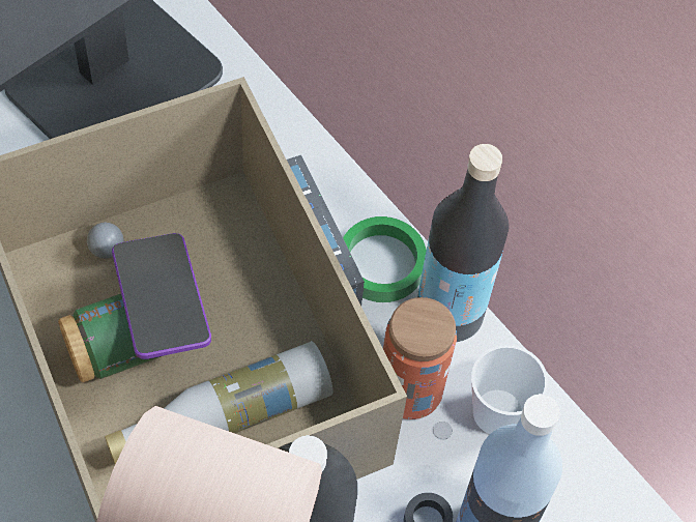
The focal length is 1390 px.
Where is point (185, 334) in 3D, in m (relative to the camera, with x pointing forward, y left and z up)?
(1.389, 0.161, -0.073)

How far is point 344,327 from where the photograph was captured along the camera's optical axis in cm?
140.2

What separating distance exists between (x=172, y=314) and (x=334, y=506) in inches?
13.44

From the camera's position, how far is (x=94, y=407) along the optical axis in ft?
4.765

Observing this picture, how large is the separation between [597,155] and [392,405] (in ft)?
4.345

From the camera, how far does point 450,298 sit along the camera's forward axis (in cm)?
143.0

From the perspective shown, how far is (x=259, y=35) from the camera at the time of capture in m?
2.613

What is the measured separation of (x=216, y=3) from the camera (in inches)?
104.21

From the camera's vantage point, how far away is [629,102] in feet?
8.453

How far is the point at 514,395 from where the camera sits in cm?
147.8

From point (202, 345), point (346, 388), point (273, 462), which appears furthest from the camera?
point (346, 388)

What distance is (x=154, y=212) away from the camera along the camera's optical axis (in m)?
1.574

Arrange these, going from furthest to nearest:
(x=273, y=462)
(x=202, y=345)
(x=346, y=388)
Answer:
(x=346, y=388)
(x=202, y=345)
(x=273, y=462)

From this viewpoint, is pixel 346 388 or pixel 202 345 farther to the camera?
pixel 346 388

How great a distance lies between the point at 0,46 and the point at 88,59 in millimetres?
163

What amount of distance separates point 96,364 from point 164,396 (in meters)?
0.086

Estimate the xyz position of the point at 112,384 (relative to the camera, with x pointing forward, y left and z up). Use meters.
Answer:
(1.466, 0.247, -0.130)

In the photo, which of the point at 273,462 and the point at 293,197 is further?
the point at 293,197

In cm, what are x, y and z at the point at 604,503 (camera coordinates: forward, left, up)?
(142.8, -26.3, -25.0)

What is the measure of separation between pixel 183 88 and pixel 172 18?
109 millimetres

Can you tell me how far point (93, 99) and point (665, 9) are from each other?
1.425 m

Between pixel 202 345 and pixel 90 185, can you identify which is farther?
pixel 90 185

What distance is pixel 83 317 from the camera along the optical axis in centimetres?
142.1
